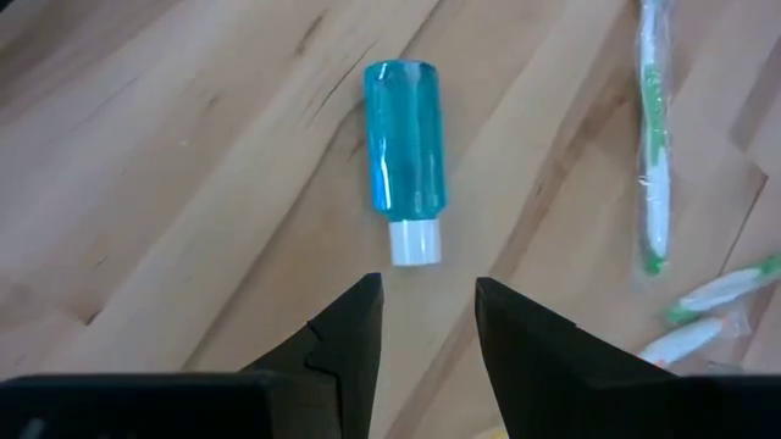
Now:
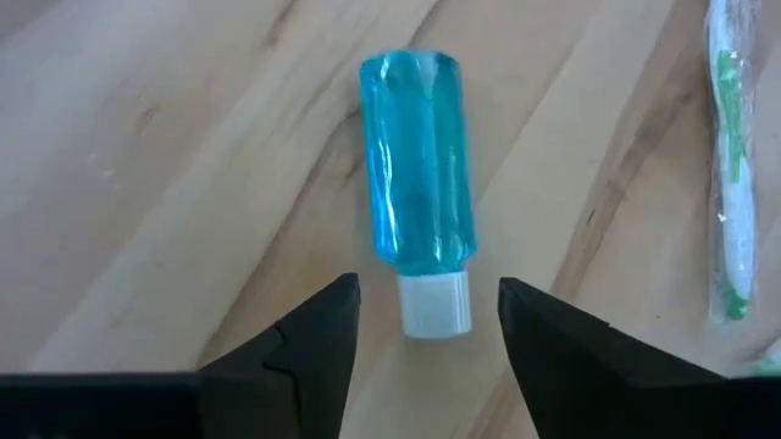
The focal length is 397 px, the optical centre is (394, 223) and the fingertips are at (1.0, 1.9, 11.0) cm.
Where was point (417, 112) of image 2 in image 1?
[406, 105]
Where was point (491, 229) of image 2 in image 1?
[460, 194]
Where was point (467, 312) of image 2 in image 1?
[439, 248]
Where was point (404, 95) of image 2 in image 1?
[396, 93]
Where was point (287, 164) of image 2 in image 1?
[309, 141]
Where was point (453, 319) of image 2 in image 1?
[429, 252]
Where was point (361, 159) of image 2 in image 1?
[364, 138]
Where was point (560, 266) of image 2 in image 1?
[514, 226]
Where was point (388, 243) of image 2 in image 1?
[382, 199]
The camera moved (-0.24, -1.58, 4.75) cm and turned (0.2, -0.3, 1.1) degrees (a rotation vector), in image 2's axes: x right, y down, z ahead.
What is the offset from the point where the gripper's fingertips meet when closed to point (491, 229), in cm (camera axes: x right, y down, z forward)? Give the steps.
Same point in image 1: (460, 194)
Lens distortion: small
Corrected for the turn = (460, 194) rotated by (-0.2, 0.3, -1.1) degrees = (462, 194)
Parallax in y = 194 - 229 = -35 px
Pixels from centre = 194 - 223 = -29 px
Depth = (focal length * move down - pixels from centre * move ahead) / parallax = (397 * (-1.58) - (-29) * 4.75) / (-35) = (-627.26 - (-137.75)) / (-35) = -489.51 / (-35) = 14.0 cm
Right of the camera = (x - centre x) * depth / focal length = (491 - 394) * 14.0 / 397 = 3.4 cm
Down from the camera = (y - centre y) * depth / focal length = (229 - 223) * 14.0 / 397 = 0.2 cm
Offset = (right, down, depth) - fingertips = (3.4, 0.2, 14.0) - (1.0, 1.9, 11.0) = (2.4, -1.7, 3.0) cm
Is that point where the fingertips would close? no
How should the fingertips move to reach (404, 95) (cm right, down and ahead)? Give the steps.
Same point in image 1: (396, 93)
Lens distortion: small
Corrected for the turn = (396, 93) rotated by (-0.2, 0.3, -1.1) degrees = (396, 94)
Parallax in x = 396 - 404 = -8 px, too small to triangulate
Depth by eye ~ 12.2 cm
Right of the camera = (x - centre x) * depth / focal length = (404 - 394) * 12.2 / 397 = 0.3 cm
Down from the camera = (y - centre y) * depth / focal length = (95 - 223) * 12.2 / 397 = -3.9 cm
Offset = (right, down, depth) - fingertips = (0.3, -3.9, 12.2) - (1.0, 1.9, 11.0) = (-0.7, -5.8, 1.2) cm
Is that point where the fingertips would close? no
